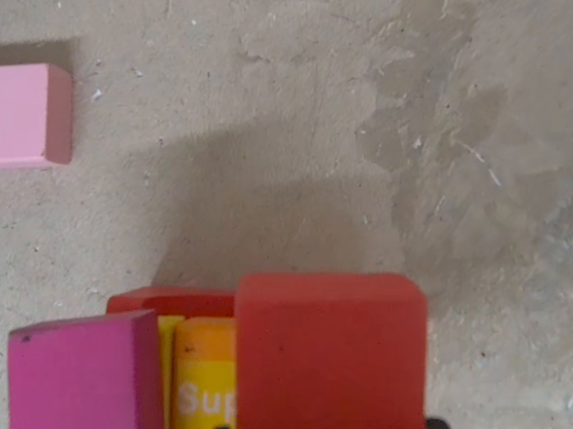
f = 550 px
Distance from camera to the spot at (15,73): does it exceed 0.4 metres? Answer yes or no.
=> no
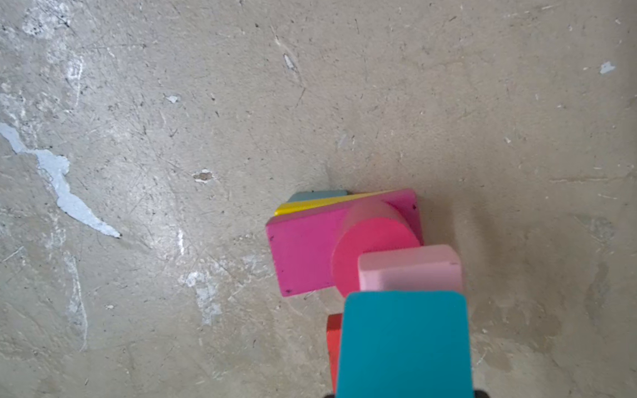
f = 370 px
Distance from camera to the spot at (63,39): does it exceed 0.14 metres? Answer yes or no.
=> yes
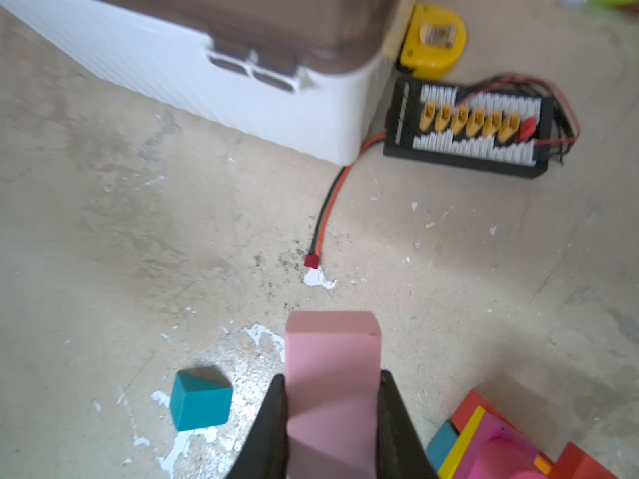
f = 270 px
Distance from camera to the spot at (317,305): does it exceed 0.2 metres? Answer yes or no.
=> yes
